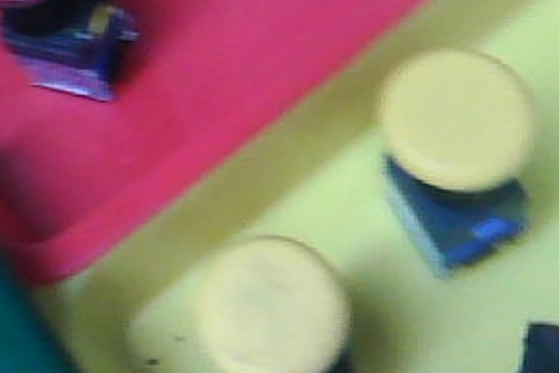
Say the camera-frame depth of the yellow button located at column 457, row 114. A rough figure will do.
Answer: ~24 centimeters
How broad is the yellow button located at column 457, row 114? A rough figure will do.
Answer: ~4 centimeters
